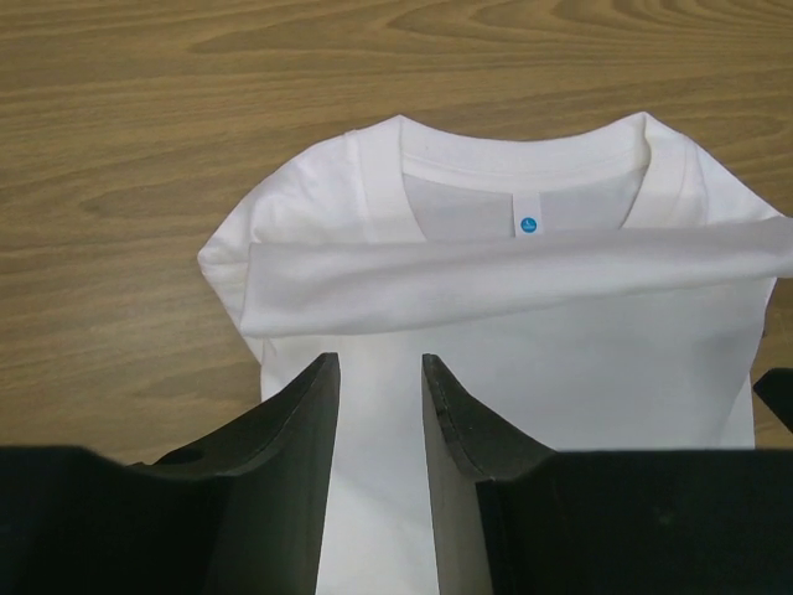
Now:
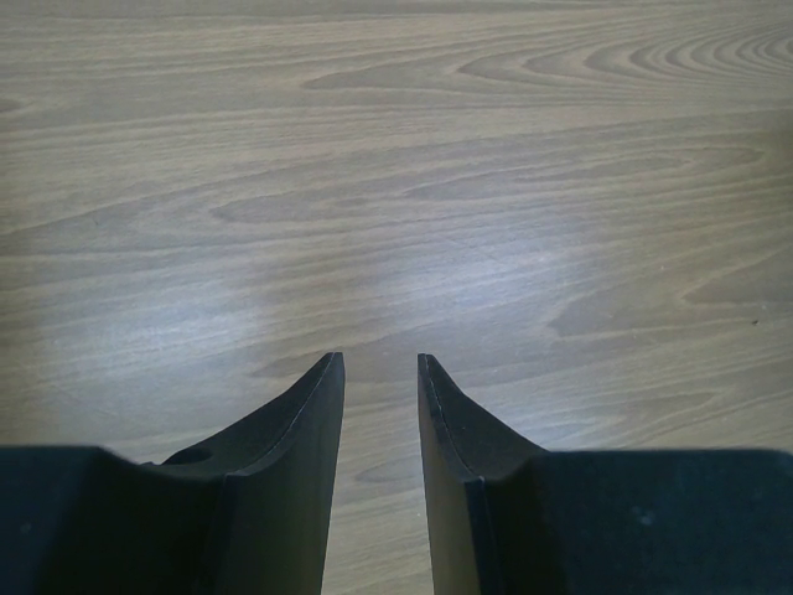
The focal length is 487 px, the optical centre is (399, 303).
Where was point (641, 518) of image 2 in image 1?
on the gripper
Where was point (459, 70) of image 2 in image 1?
[388, 24]
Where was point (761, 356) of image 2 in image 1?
hidden
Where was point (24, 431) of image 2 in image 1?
out of view
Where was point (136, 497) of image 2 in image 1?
on the gripper
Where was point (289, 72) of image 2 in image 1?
[173, 33]
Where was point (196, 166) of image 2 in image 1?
[62, 151]
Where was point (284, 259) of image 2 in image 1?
[170, 260]
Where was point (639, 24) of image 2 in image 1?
out of view
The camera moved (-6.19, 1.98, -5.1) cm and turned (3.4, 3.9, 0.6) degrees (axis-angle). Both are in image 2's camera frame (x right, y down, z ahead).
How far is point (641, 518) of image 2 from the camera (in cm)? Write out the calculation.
Same point in image 1: it moves with the camera, so can't triangulate
Depth ≈ 3.1 cm
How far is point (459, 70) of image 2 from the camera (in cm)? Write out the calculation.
Same point in image 1: (388, 24)
Lens distortion: small
With the camera's turn undone = (388, 24) rotated by (-3.4, -3.9, -0.6) degrees = (353, 60)
Parallax in x = 353 - 459 = -106 px
Pixels from centre = 353 - 399 = -46 px
Depth = (focal length * move right - pixels from centre * move ahead) / parallax = (487 * (-6.19) - (-46) * (-5.1)) / (-106) = (-3014.53 - 234.6) / (-106) = -3249.13 / (-106) = 30.7 cm
